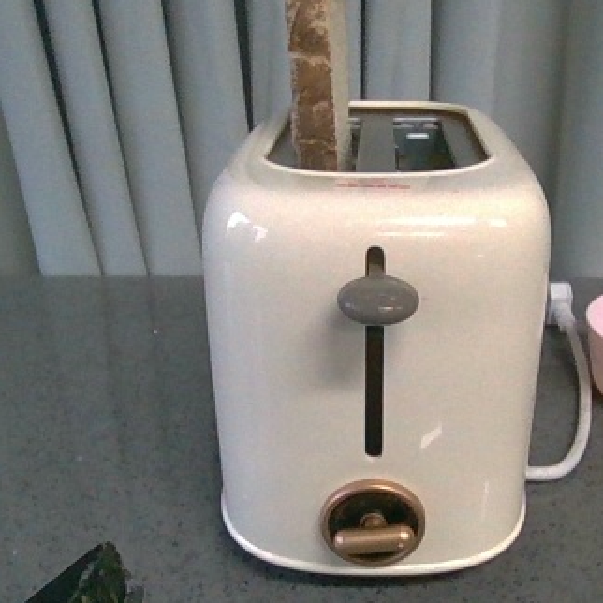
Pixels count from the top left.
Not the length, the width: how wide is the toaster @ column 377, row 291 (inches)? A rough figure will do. Around 5 in, I'd say.
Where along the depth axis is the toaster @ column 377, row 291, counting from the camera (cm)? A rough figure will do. 22 cm.
